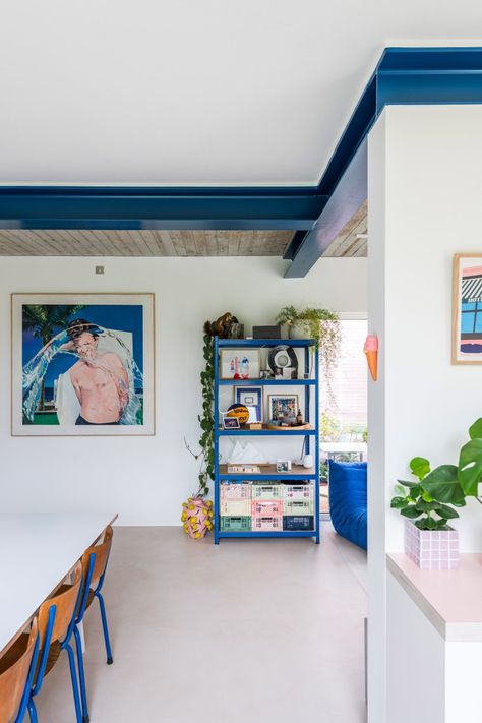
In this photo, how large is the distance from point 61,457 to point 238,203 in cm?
306

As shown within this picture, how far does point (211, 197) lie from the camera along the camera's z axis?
9.66ft

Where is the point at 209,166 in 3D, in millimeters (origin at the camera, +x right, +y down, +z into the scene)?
(-165, -1042, 2645)

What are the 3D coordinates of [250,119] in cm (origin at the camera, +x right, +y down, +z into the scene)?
(4, -105, 215)

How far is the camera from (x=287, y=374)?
4.49 m

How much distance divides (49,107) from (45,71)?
0.88ft

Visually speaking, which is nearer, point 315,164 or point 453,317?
point 453,317

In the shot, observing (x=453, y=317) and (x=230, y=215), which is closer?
(x=453, y=317)

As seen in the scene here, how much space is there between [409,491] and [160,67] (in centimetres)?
172

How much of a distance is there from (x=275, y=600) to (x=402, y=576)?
6.33 feet

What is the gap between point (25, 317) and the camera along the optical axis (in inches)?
185

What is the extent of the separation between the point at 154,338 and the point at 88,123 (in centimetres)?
271

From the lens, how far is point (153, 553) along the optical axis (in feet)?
13.3

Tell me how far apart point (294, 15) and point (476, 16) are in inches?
21.9

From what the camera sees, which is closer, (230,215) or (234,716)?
(234,716)

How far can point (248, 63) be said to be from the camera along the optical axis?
1.75 meters

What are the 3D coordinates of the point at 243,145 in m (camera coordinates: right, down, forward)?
(0.01, -1.05, 2.41)

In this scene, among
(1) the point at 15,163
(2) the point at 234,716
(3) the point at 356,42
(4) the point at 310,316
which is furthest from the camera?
(4) the point at 310,316

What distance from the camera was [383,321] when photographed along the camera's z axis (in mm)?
1734

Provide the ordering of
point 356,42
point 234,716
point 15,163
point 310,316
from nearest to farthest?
point 356,42 → point 234,716 → point 15,163 → point 310,316

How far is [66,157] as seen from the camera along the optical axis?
8.29 feet

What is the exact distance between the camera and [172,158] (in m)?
2.53

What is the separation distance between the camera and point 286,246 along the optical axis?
14.5 ft
